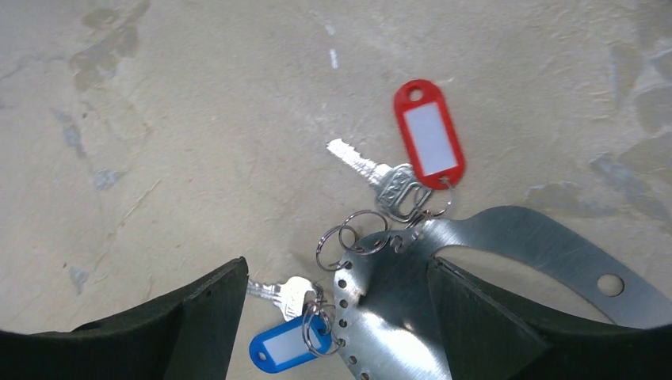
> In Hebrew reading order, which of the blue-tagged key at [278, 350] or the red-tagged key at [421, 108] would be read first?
The red-tagged key.
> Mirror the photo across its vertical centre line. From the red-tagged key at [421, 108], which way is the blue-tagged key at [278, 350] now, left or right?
Right.
